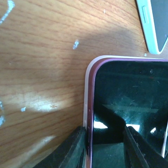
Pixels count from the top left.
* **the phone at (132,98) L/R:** right
